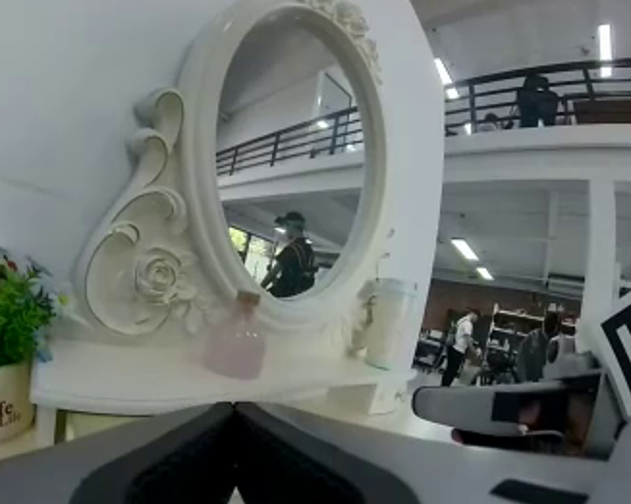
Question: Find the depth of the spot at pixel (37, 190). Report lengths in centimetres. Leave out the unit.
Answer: 22.6

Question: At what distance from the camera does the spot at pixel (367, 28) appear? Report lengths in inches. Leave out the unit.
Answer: 23.5

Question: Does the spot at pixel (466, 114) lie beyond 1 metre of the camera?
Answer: Yes.

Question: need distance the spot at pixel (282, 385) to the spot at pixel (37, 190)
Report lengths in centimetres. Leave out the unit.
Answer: 38.3

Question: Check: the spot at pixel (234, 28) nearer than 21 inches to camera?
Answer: Yes.

